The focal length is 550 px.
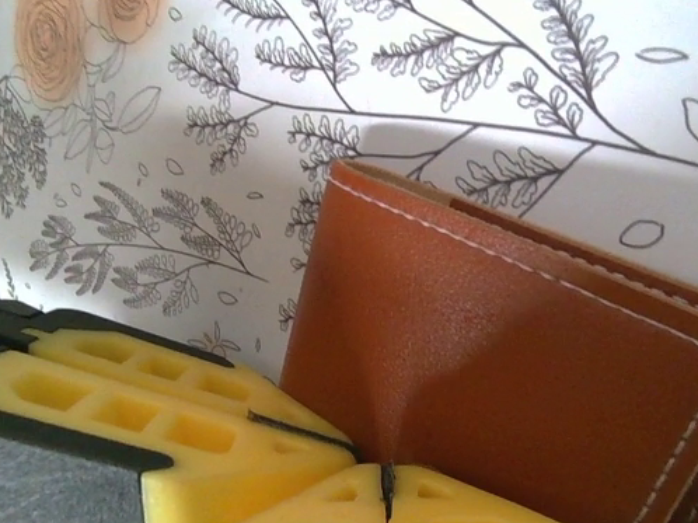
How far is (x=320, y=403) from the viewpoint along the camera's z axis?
0.107m

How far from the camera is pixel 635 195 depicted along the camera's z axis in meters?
0.082

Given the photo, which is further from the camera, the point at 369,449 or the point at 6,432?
the point at 369,449

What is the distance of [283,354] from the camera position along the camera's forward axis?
12.9 cm

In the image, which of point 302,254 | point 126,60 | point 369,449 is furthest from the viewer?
point 126,60

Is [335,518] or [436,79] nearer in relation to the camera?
[335,518]

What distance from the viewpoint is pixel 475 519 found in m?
0.068

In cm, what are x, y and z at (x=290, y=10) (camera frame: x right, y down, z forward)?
(-1.2, -5.3, 11.7)

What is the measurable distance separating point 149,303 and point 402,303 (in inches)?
3.70

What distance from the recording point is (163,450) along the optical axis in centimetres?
7.7

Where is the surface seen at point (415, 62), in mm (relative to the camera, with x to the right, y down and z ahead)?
(12, -37, 102)

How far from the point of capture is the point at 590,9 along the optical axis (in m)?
0.083

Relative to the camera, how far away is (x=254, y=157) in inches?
5.03

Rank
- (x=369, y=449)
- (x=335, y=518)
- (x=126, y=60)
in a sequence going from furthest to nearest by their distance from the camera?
(x=126, y=60)
(x=369, y=449)
(x=335, y=518)

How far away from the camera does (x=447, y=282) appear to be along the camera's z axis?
8.4cm

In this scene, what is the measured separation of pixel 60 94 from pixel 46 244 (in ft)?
0.161

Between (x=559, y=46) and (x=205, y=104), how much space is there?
8.4 cm

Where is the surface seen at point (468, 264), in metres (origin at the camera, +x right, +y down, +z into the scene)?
(0.018, 0.000, 0.081)

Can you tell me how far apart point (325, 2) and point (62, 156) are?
0.350 feet

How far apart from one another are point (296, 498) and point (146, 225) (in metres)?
0.101

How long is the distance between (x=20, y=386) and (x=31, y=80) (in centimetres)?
13.3

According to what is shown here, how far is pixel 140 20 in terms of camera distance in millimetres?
146
